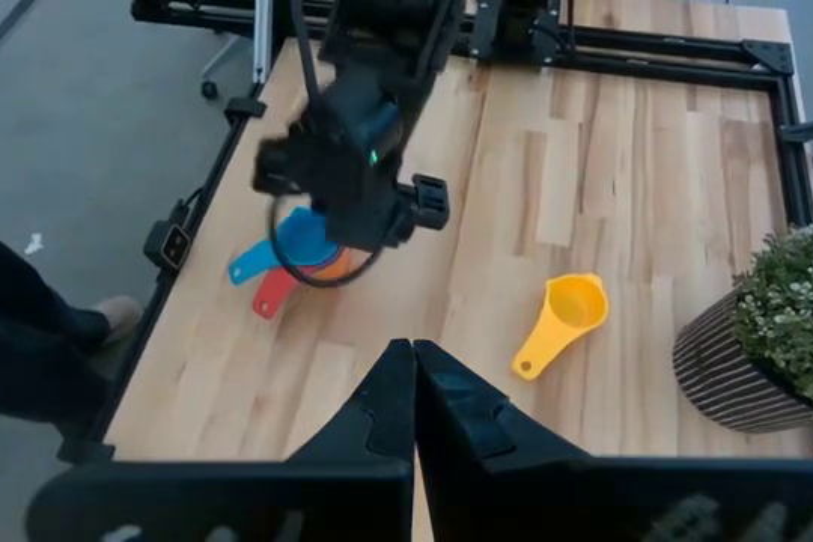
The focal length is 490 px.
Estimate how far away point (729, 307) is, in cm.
43.3
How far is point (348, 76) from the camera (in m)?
0.308
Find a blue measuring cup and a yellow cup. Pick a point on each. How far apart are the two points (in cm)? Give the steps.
Blue measuring cup: at (301, 231), depth ≈ 56.0 cm
Yellow cup: at (575, 300), depth ≈ 54.8 cm
Difference across the image ≈ 31.9 cm
Depth difference = 56.0 - 54.8 = 1.2 cm
Total distance = √(difference across the image² + depth difference²) = √(31.9² + 1.2²) = 31.9 cm
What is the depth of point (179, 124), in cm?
187.0
